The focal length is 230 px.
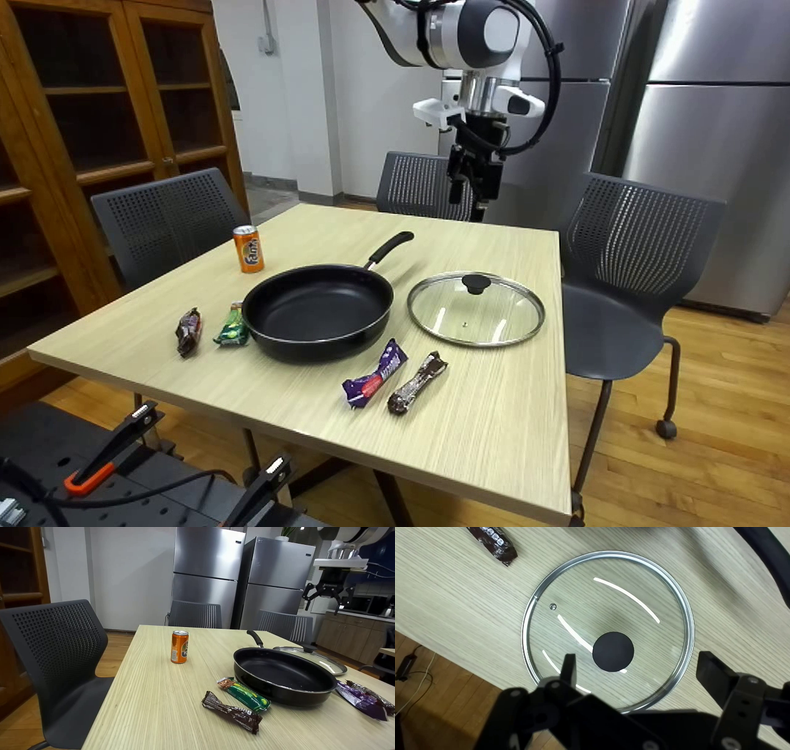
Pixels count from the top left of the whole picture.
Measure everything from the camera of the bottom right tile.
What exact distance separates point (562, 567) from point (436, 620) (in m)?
0.217

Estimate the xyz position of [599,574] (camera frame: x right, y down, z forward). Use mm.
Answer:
(9, -100, 353)

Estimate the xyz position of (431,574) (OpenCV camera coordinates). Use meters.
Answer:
(-0.243, -0.095, 0.339)

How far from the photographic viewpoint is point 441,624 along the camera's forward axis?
35.9cm

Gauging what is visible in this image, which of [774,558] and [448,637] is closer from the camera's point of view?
[774,558]

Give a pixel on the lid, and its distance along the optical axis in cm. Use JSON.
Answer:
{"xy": [608, 620], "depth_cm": 37.4}

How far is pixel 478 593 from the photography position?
350mm

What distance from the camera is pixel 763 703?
0.095m

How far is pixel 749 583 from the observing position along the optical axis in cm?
37.4

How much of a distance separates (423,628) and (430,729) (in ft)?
3.982

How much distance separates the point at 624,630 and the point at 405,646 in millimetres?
1252

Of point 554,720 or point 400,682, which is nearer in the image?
point 554,720

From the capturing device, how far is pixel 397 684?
1173 mm

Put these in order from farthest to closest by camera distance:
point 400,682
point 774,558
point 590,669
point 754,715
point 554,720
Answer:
point 400,682 → point 590,669 → point 774,558 → point 554,720 → point 754,715

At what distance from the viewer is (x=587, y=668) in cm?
39.2

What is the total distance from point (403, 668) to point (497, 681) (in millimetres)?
1089

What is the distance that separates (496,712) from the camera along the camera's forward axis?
3.77 inches

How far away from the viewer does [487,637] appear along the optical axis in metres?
0.368
